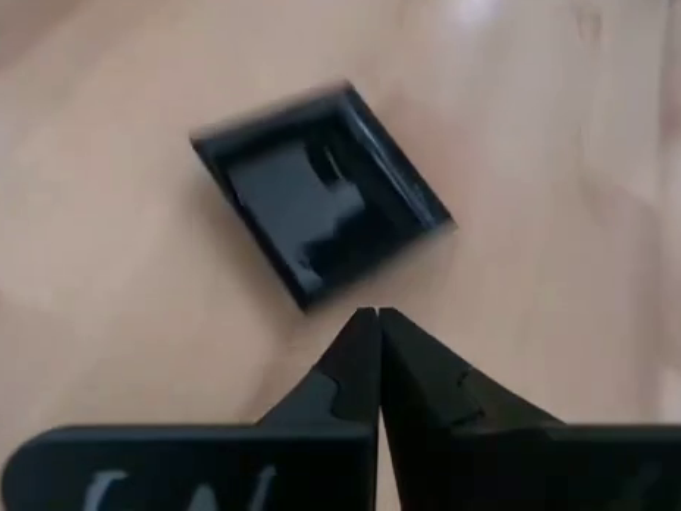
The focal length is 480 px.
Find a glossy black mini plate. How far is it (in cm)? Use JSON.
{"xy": [335, 201], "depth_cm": 15.8}
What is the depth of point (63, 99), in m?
0.149
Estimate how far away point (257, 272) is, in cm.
14.6
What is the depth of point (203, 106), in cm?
16.5
